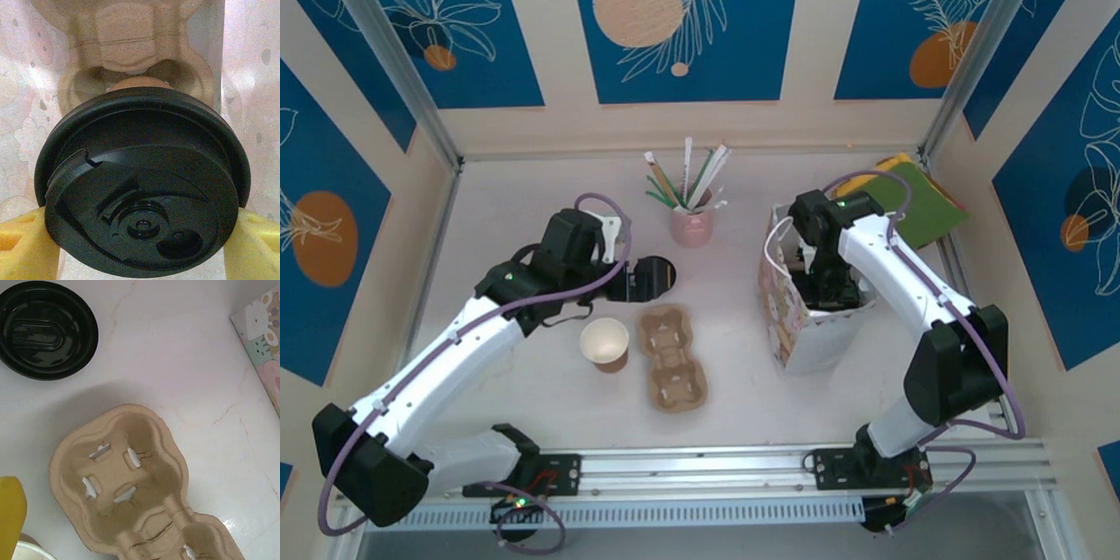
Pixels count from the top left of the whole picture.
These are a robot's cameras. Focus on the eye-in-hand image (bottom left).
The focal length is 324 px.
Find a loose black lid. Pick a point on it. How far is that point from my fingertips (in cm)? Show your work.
Where the fingertips would meet: at (185, 492), depth ≈ 9.4 cm
Loose black lid: at (43, 328), depth ≈ 29.1 cm
Ahead = object depth − fingertip depth = 29.1 − 9.4 = 19.7 cm
Right of the fingertips ≈ -12.6 cm
Down from the fingertips ≈ -7.4 cm
Total distance = √(ahead² + right² + down²) = √(19.7² + (-12.6)² + (-7.4)²) = 24.5 cm
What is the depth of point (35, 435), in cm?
27.7
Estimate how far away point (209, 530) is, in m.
0.281
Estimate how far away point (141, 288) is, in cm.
35.3
